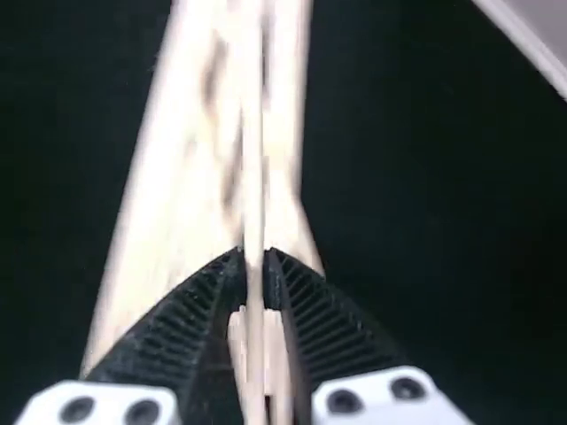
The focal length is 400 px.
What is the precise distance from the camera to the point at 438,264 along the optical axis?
16.6 cm

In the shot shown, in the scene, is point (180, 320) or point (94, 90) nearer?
point (180, 320)

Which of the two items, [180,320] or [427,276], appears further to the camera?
[427,276]

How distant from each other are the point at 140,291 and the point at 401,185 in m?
0.114

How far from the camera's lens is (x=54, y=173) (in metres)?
0.159

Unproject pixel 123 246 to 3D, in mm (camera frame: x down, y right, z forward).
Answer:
(16, -62, 160)

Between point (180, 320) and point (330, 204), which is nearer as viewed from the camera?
point (180, 320)

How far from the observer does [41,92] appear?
15.8 centimetres

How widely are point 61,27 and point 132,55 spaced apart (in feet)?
0.097

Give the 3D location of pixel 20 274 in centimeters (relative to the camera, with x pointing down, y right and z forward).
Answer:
(2.7, -10.1, 15.9)

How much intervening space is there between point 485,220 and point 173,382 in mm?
139

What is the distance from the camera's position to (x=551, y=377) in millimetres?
169

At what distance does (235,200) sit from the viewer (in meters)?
0.160

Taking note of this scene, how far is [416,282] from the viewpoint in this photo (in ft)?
0.543

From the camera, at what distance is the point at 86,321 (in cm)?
16.0

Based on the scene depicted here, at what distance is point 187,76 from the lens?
0.159m

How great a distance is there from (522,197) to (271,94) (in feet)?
0.364

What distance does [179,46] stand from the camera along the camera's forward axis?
0.159 metres

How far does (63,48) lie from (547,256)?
213 millimetres

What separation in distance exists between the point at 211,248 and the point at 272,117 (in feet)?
0.190

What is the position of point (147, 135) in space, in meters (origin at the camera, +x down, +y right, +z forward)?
(-0.028, -0.052, 0.160)
